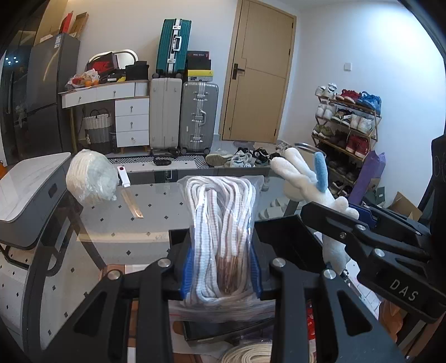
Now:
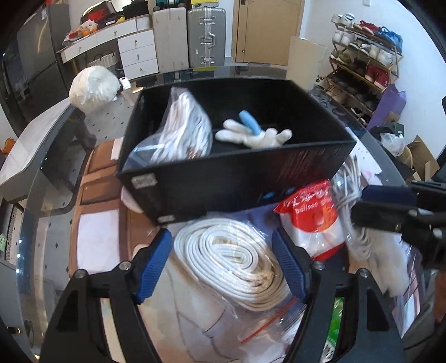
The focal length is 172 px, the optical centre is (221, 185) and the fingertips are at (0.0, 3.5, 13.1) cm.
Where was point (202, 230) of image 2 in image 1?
[243, 352]
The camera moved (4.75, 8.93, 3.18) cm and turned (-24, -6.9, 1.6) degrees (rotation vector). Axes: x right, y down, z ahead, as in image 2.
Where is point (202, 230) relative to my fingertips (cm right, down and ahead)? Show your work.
Same point in image 1: (243, 352)
Lens distortion: too large to triangulate
Depth by eye ≈ 12.4 cm
Right of the camera = (x - centre x) · depth / focal length = (202 - 221) · 12.4 / 172 = -1.4 cm
Down from the camera = (y - centre y) · depth / focal length = (230 - 185) · 12.4 / 172 = 3.2 cm
Offset = (right, down, depth) - fingertips = (-1.4, 3.2, 12.4) - (0.0, 3.5, 13.1) = (-1.4, -0.3, -0.7) cm
If I closed now, would that point be between the fingertips? yes
